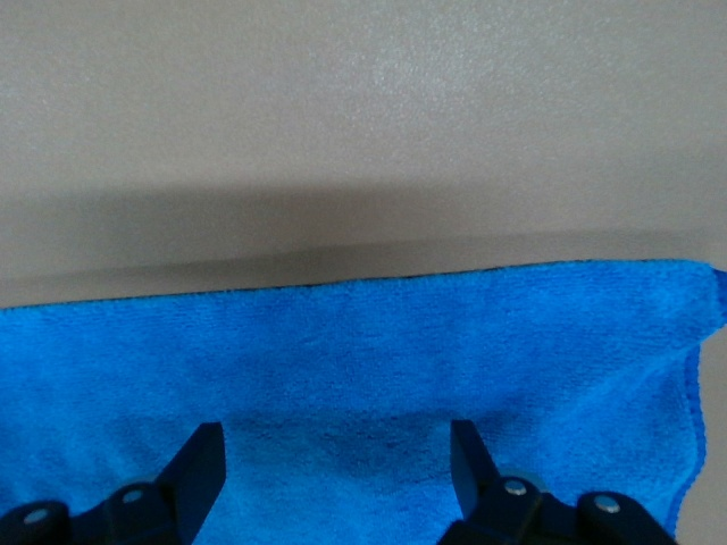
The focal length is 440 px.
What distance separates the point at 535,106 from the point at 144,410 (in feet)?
0.524

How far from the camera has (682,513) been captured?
0.164m

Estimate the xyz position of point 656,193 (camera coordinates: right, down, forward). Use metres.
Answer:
(0.088, -0.025, 0.133)

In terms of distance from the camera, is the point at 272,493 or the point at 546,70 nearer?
the point at 546,70

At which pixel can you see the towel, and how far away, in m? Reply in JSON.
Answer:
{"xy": [364, 365], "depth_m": 0.144}

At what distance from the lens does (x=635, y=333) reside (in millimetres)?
136

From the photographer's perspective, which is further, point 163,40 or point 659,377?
point 659,377

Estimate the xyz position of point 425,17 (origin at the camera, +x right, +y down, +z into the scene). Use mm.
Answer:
(16, -71, 120)

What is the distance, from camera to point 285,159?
131mm

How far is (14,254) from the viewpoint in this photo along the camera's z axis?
139mm

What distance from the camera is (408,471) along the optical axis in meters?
0.156

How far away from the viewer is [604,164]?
130mm

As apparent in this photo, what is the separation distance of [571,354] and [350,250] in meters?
0.078

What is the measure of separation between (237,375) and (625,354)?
0.411 ft

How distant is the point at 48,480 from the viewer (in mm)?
160

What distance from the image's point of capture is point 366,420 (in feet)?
0.495

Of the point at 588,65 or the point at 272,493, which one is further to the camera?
the point at 272,493

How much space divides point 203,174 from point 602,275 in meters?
0.125
